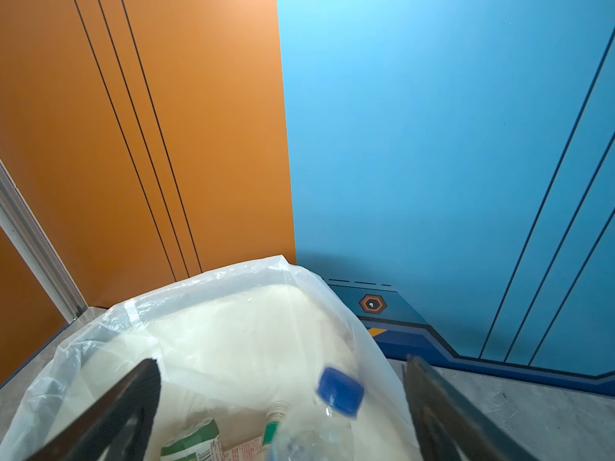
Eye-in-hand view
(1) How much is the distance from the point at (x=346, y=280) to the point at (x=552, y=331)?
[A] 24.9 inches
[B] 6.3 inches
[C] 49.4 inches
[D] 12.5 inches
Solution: [D] 12.5 inches
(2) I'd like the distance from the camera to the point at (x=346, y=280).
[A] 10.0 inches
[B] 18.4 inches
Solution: [B] 18.4 inches
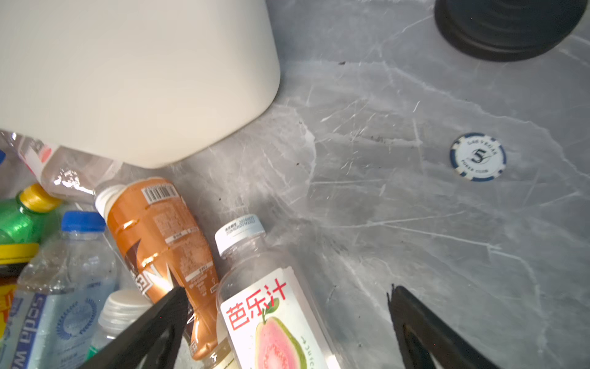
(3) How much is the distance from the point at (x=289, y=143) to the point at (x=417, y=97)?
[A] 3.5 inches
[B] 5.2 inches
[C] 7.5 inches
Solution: [B] 5.2 inches
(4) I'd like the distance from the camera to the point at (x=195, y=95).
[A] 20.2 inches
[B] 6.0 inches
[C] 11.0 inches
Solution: [B] 6.0 inches
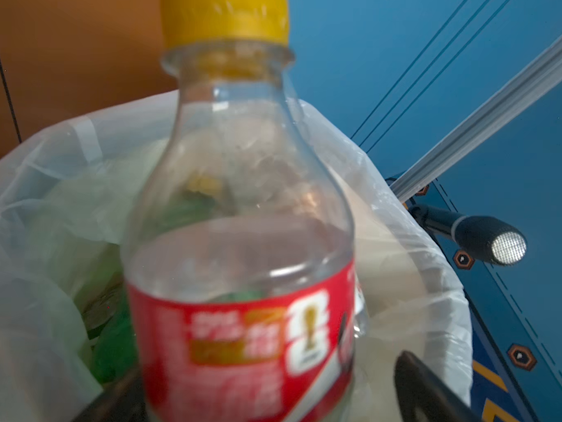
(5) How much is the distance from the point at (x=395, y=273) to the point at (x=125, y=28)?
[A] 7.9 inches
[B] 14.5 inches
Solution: [B] 14.5 inches
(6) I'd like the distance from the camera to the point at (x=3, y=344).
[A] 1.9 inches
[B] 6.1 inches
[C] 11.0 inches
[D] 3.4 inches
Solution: [D] 3.4 inches
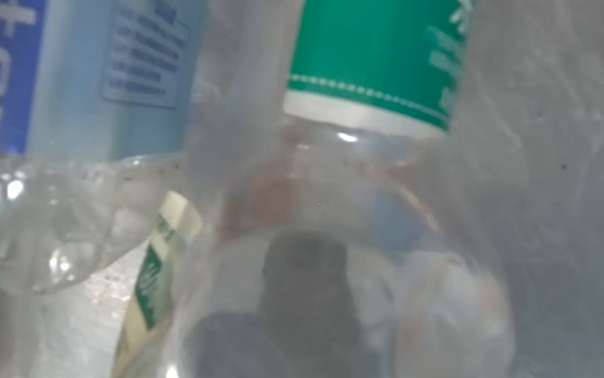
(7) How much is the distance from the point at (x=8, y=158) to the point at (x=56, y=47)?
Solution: 0.7 inches
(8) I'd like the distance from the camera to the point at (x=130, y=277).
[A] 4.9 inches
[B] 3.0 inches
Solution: [A] 4.9 inches
